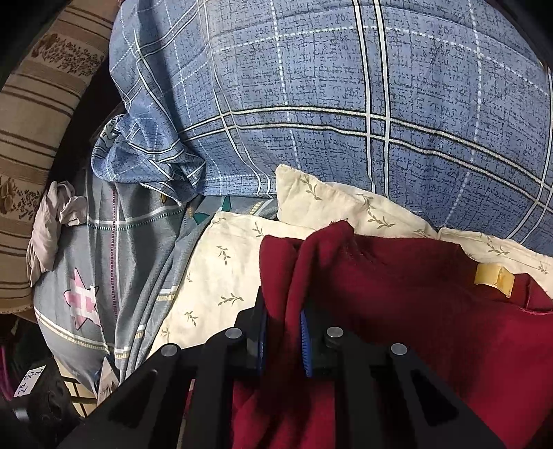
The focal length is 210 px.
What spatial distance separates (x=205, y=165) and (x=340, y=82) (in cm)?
23.0

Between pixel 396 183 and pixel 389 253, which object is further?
pixel 396 183

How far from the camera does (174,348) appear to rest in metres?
0.062

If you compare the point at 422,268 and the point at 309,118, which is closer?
the point at 422,268

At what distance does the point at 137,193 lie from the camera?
0.263 meters

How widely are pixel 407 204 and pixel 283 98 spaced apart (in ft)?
0.442

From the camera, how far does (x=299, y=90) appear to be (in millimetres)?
137

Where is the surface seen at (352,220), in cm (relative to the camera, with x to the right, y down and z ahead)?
(5.9, -1.2, 16.6)

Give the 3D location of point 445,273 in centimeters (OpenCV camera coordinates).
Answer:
(11.0, 2.5, 10.8)

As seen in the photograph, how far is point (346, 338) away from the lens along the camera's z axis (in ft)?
0.222

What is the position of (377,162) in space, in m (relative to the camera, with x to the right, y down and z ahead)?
(0.075, -0.056, 0.144)

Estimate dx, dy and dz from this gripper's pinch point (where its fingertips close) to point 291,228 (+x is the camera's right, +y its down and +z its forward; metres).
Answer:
(0.009, -0.043, 0.056)

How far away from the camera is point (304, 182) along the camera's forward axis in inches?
6.60

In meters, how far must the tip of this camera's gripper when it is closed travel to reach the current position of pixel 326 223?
0.075

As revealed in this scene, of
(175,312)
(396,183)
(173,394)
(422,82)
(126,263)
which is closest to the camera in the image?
(173,394)

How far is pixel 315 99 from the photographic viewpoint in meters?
0.135

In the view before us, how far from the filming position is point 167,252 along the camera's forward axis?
0.253m

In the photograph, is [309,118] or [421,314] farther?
[309,118]

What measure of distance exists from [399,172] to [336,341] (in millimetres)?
133

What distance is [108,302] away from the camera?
0.234 meters

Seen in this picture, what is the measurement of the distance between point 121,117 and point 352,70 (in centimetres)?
38.1

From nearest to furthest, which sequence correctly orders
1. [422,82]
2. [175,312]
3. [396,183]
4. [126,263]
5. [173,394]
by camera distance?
[173,394], [422,82], [396,183], [175,312], [126,263]

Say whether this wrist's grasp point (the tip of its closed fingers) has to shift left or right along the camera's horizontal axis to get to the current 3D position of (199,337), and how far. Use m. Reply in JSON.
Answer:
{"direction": "left", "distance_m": 0.069}

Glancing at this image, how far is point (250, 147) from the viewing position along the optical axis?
203 mm

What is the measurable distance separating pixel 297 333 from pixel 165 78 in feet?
1.051

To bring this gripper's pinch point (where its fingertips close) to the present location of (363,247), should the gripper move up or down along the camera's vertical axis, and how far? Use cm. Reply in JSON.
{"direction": "up", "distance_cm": 2.9}

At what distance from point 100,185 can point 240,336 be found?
36.4 cm
